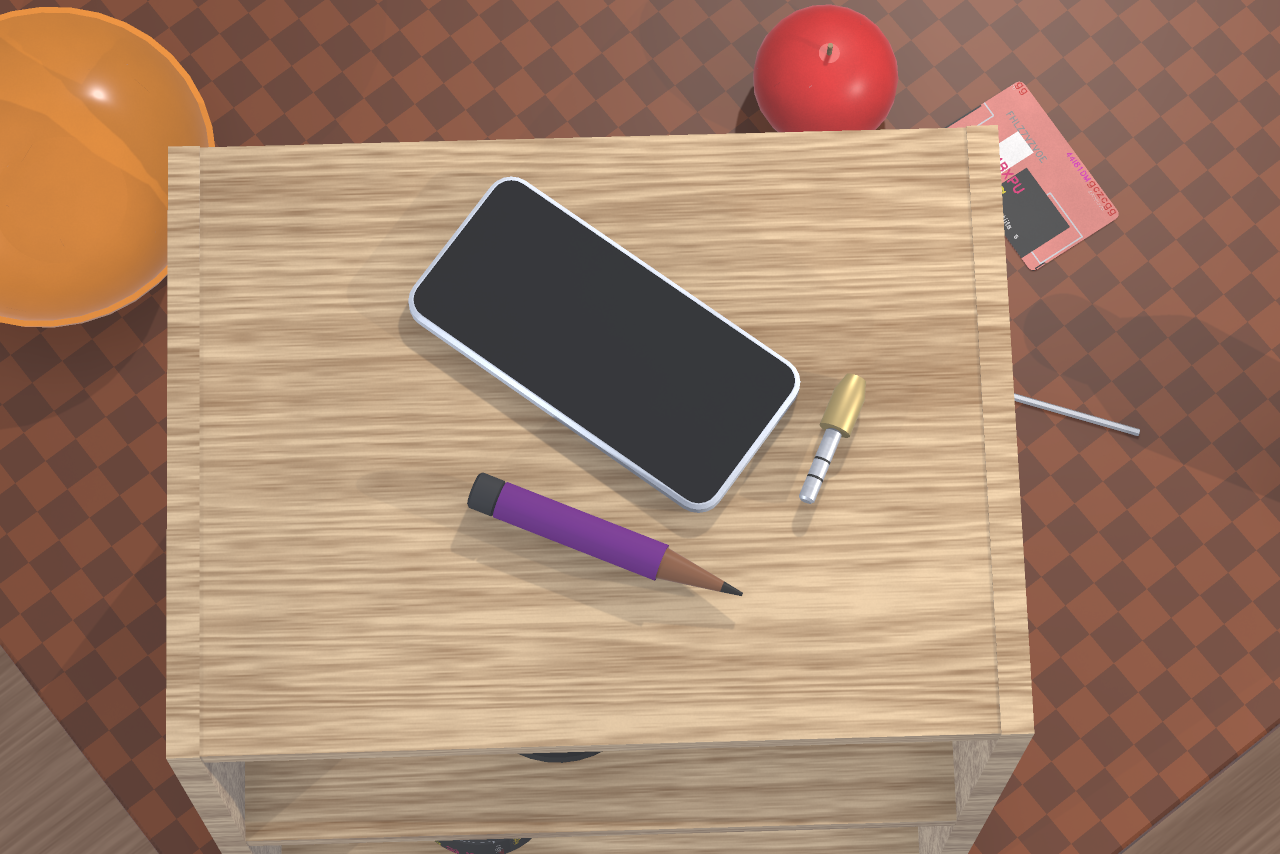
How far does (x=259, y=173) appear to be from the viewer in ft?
4.841

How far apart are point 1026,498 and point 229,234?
521mm

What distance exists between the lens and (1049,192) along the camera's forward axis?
188.5 cm

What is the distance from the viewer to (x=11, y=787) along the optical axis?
8.017ft

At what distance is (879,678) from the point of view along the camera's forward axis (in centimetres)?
142.3

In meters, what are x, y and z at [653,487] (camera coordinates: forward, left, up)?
(1.441, -0.005, -0.023)

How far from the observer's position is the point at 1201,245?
1.879 m

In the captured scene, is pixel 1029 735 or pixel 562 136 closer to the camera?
pixel 1029 735

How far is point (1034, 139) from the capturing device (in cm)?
189.2

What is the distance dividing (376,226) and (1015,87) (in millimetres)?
526

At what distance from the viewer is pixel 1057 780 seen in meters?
1.805

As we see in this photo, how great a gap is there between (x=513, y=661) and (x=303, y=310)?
16.0cm

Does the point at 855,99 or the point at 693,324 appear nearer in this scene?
the point at 693,324

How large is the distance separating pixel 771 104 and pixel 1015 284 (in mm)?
150

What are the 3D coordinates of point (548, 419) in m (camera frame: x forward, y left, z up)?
(1.450, 0.035, 0.003)

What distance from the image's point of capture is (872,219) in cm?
147.3

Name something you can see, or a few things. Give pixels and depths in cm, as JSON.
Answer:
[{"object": "phone", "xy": [604, 344], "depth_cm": 144.9}, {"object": "marker", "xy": [588, 534], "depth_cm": 142.3}]
